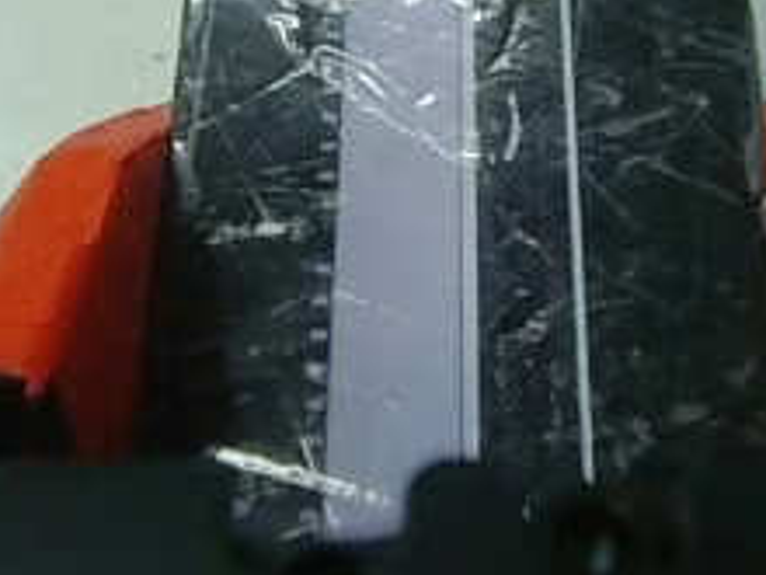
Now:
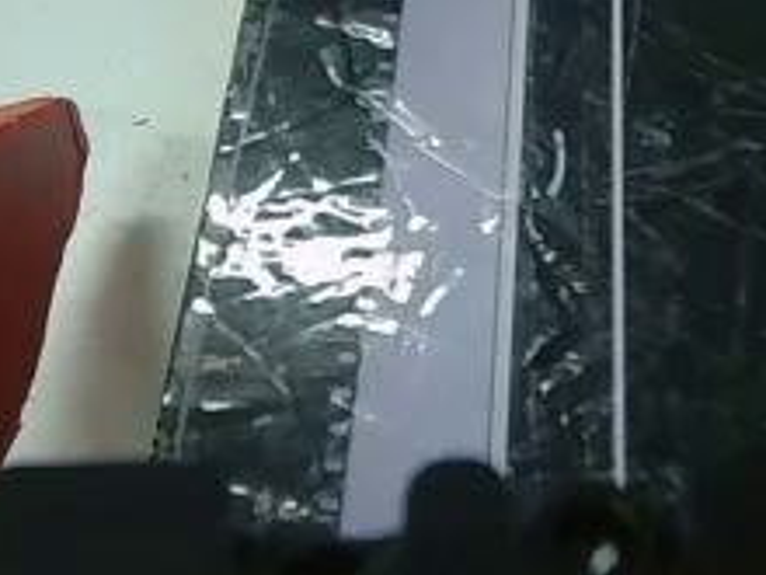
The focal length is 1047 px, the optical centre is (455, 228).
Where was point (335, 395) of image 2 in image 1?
moved
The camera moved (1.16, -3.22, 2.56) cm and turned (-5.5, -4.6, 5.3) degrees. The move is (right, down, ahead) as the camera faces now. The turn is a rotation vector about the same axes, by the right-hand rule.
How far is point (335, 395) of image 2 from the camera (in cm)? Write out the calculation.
Match in image 1: it moved, so can't triangulate
Depth ≈ 9.9 cm
